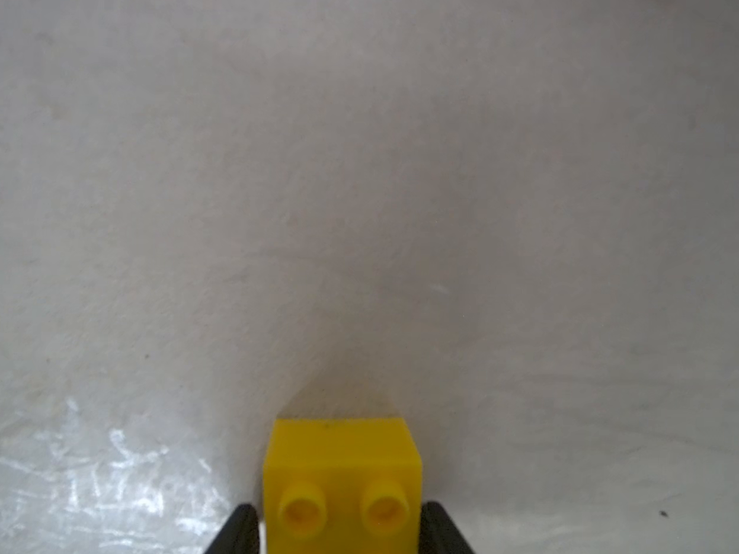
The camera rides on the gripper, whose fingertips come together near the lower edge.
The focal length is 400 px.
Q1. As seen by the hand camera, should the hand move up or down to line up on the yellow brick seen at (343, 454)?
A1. up

